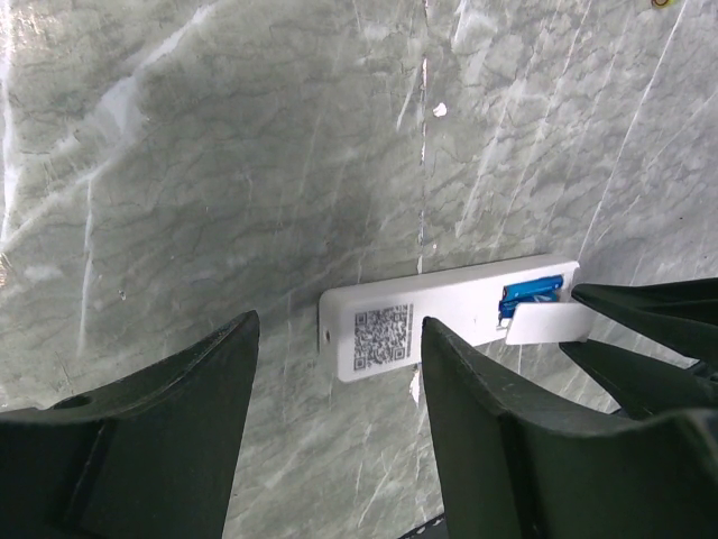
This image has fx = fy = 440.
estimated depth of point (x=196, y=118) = 141 mm
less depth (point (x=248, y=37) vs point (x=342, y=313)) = point (x=248, y=37)
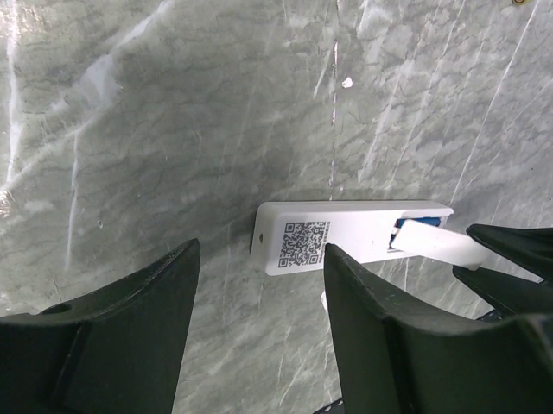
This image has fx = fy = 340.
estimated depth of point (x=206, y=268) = 180 mm
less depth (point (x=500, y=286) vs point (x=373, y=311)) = point (x=373, y=311)
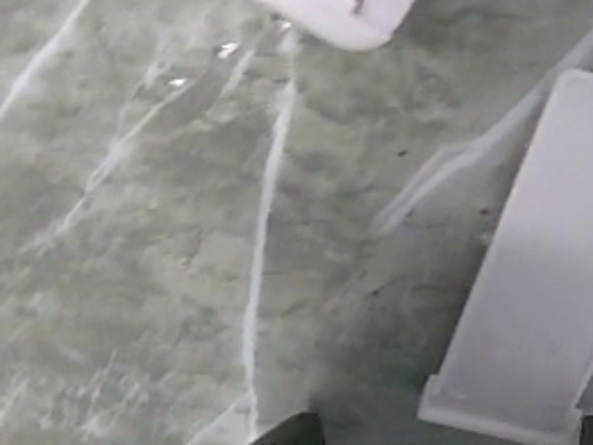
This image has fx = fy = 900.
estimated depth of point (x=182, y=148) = 131 mm
